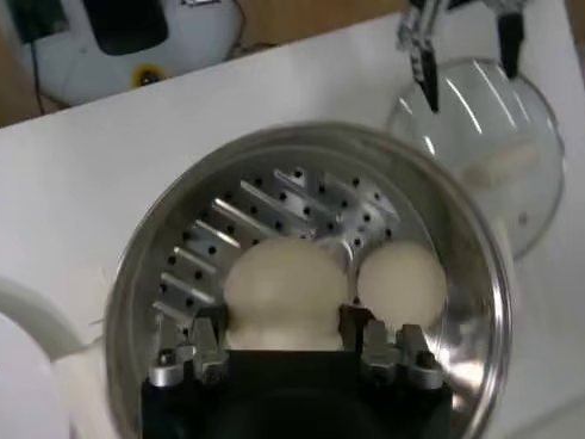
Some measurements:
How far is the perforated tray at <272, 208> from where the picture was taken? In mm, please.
Maybe 328 mm.
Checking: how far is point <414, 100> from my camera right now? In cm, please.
Point <414, 100> sits about 53.1 cm away.
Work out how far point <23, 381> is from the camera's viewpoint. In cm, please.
Depth: 38.9 cm.
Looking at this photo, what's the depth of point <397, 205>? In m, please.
About 0.352 m.
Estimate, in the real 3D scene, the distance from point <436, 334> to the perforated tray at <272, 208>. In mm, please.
It's about 175 mm.
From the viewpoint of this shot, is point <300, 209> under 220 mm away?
No
